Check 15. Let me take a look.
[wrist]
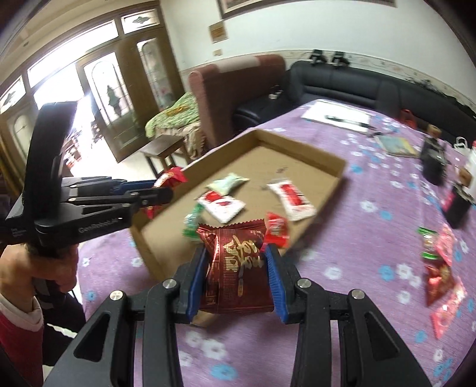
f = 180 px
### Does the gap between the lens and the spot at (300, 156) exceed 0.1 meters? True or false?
True.

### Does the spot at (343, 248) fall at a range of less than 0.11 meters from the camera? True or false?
False.

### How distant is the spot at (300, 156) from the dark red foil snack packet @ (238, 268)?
0.269 meters.

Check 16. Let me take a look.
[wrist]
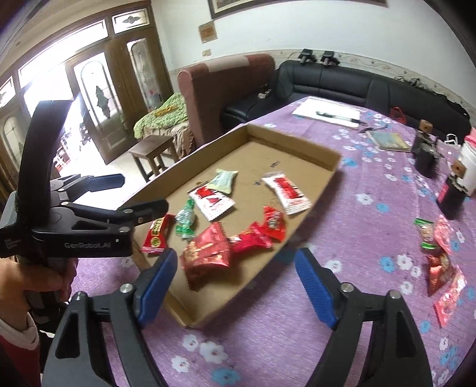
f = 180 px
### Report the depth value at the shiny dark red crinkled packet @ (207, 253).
0.166 meters.

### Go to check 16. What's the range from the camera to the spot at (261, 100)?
1.319 meters.

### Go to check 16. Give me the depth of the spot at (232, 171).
0.307 meters.

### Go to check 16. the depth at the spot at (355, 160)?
0.284 meters.

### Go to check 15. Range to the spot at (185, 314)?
0.061 meters.

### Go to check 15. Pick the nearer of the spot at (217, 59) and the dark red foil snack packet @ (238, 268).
The dark red foil snack packet @ (238, 268).

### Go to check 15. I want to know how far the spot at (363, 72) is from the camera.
0.878 meters.

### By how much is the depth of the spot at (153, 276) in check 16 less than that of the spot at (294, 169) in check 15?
0.225 meters.

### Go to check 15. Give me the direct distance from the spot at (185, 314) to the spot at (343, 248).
0.199 meters.

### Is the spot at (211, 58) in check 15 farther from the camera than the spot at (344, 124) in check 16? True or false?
True.

